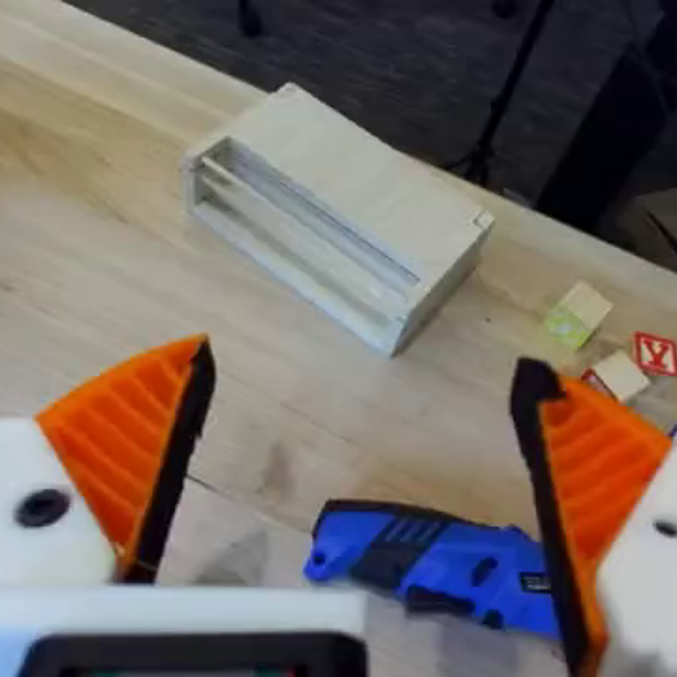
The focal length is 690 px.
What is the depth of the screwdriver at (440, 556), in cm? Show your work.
Physical size ~ 5.3 cm
Edges: (429, 614), (449, 515)
Apparent size = sqrt((449 - 429)**2 + (614 - 515)**2) = 101 px
Distance = focal length * physical size / apparent size = 690 * 5.3 / 101 = 36.2 cm
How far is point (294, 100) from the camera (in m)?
0.497
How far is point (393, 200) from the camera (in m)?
0.462
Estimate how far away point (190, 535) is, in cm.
37.3
